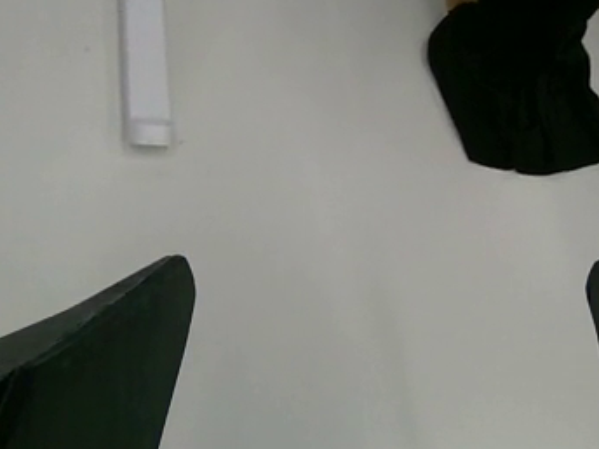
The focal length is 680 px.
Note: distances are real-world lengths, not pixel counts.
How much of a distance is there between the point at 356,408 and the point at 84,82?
0.311m

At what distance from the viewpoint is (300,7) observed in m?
0.622

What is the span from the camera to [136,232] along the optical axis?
0.484m

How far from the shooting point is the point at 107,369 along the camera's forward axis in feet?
0.362

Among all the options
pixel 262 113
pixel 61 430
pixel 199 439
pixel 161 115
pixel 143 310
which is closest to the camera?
pixel 61 430

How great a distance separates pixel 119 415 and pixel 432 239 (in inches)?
17.35

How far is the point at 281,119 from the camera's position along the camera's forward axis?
1.826 ft

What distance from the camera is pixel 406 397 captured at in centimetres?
46.9

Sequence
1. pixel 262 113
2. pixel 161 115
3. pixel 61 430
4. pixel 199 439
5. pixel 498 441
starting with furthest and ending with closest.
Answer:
1. pixel 262 113
2. pixel 161 115
3. pixel 498 441
4. pixel 199 439
5. pixel 61 430

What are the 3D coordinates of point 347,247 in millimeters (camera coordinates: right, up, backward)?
(37, -17, -514)

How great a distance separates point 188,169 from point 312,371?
173mm

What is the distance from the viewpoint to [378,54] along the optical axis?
0.616 m

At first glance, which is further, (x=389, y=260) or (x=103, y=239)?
(x=389, y=260)

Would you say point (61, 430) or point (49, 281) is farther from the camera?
point (49, 281)

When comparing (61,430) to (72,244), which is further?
(72,244)

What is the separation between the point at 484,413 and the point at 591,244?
7.62 inches

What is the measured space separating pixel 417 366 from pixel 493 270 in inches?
4.30

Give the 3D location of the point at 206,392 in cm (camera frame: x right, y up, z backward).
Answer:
(-5.6, -10.5, -44.5)

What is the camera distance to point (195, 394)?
1.453ft

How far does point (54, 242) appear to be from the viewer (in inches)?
18.46

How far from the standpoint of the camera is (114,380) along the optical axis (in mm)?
113

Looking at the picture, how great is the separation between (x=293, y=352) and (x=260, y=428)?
2.12 inches

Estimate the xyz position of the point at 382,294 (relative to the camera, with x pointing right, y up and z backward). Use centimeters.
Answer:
(6.2, -5.2, -50.2)
